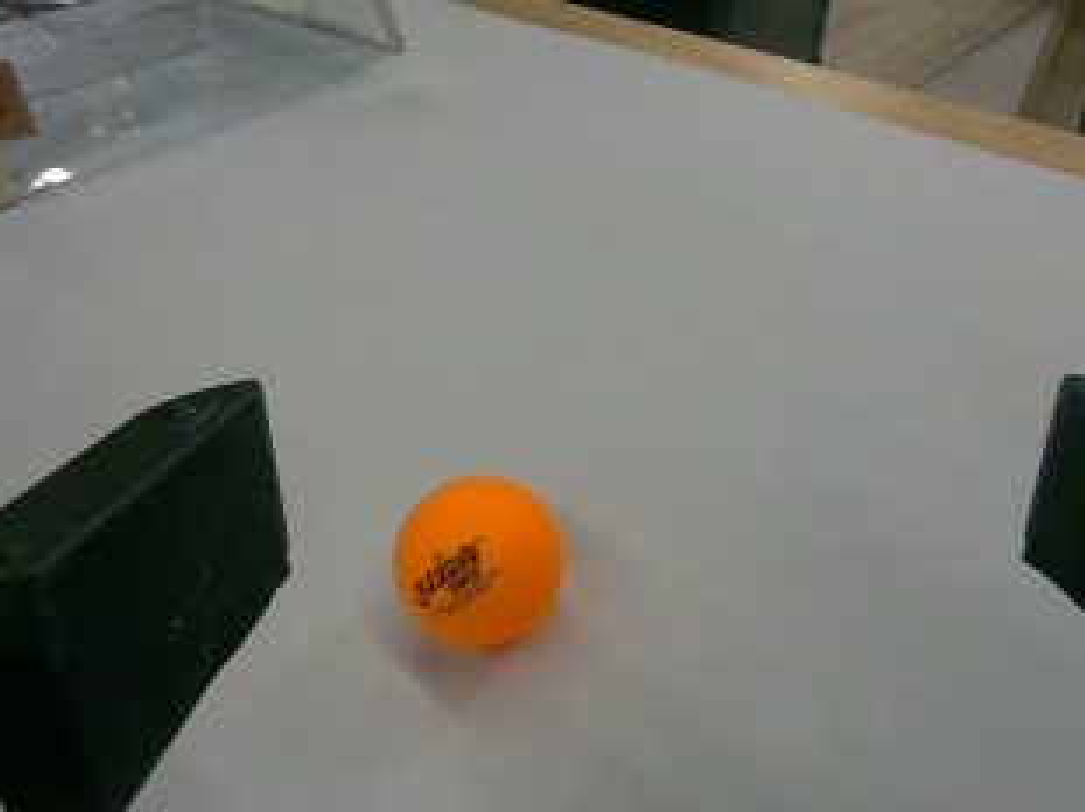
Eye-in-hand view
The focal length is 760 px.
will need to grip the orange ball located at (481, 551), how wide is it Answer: About 3.8 cm.
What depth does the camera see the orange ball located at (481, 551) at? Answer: Depth: 16.4 cm.
